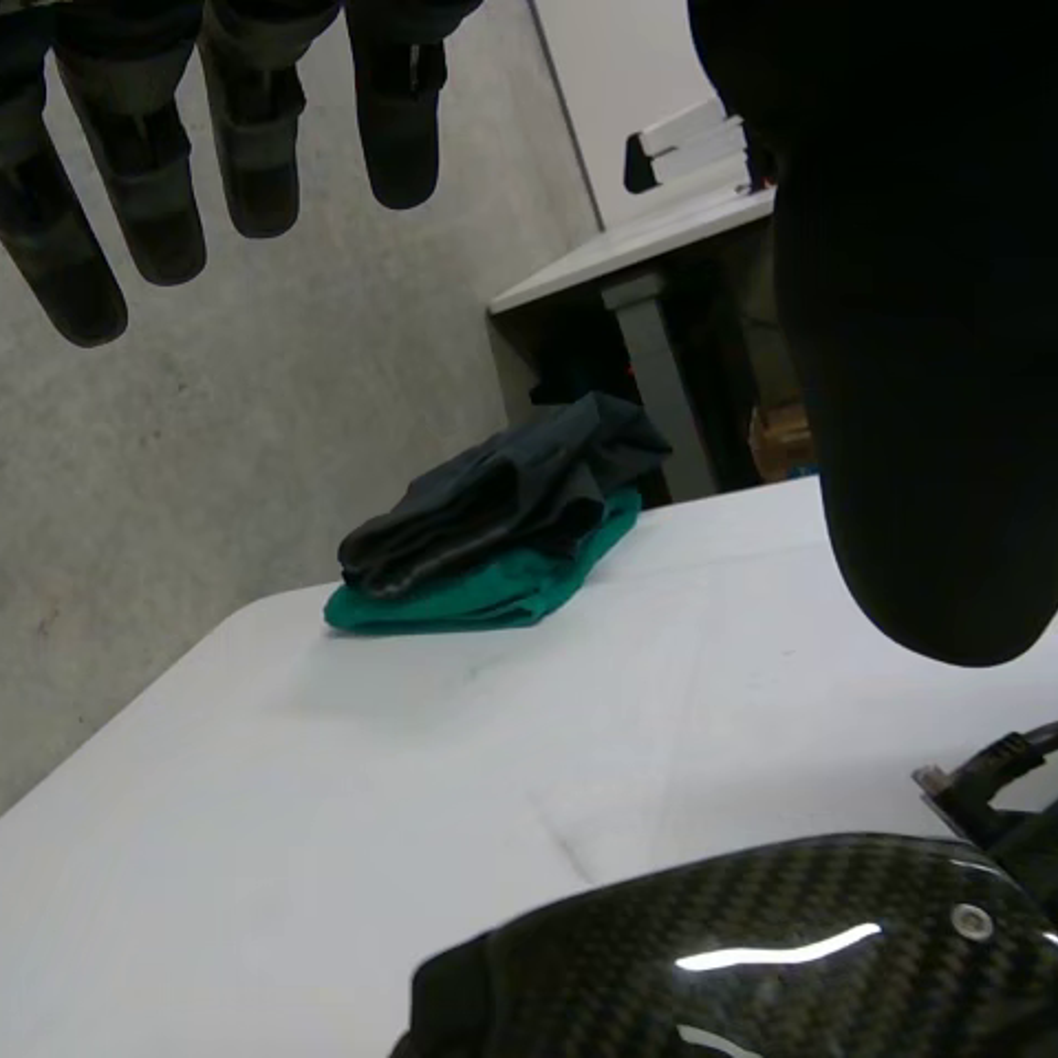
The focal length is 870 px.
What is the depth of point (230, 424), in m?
1.022
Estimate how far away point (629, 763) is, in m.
0.437
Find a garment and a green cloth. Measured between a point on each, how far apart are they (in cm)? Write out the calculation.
Garment: pixel (536, 486), depth ≈ 61.3 cm
Green cloth: pixel (521, 585), depth ≈ 62.2 cm
Offset in the image plane ≈ 7.1 cm
Depth offset = 62.2 - 61.3 = 0.9 cm
Distance = sqrt(offset in the image plane^2 + depth offset^2) = sqrt(7.1^2 + 0.9^2) = 7.2 cm
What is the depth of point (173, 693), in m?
0.798
